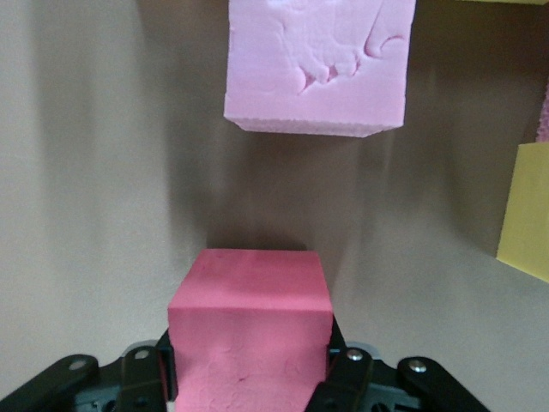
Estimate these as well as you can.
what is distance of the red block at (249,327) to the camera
11.6 centimeters or so.
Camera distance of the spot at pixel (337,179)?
Maybe 17.0 centimeters.
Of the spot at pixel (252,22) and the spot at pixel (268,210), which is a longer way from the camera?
My answer is the spot at pixel (268,210).
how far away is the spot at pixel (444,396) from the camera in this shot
Somewhere near 9.2 centimeters.
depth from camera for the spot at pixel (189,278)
13.3 centimeters.
